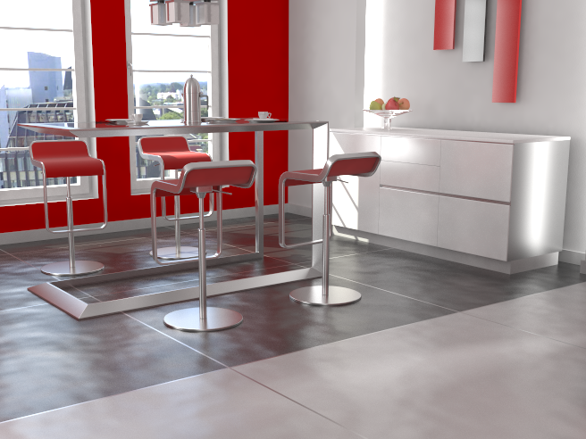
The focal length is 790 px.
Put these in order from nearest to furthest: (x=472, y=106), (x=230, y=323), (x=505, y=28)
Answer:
(x=230, y=323), (x=505, y=28), (x=472, y=106)

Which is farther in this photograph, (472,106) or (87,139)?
(87,139)

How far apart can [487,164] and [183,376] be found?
9.15 feet

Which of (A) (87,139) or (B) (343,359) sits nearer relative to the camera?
(B) (343,359)

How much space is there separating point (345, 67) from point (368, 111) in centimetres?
87

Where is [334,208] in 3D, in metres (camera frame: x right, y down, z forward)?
(0.34, -0.09, 6.53)

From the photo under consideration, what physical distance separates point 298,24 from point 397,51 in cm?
114

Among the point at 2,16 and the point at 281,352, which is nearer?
the point at 281,352

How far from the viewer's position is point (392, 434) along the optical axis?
279 cm

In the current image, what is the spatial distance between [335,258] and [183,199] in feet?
6.38

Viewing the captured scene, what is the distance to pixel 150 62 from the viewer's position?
22.5 feet

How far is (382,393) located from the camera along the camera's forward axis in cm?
318

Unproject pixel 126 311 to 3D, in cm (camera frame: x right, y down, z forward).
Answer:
(-91, 51, 430)

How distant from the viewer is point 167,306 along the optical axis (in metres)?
4.42

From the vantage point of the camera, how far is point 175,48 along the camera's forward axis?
6.99 meters

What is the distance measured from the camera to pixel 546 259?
17.9 ft

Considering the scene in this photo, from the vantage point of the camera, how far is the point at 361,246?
6.14 m

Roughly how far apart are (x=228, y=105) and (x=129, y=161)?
111cm

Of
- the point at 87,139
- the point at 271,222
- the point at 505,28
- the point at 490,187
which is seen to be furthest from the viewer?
the point at 271,222

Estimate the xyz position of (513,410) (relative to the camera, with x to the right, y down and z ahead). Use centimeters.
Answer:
(84, 73, 302)

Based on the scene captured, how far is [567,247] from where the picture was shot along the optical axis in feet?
18.4

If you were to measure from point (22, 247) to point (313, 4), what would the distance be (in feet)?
11.0

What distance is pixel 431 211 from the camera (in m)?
5.68
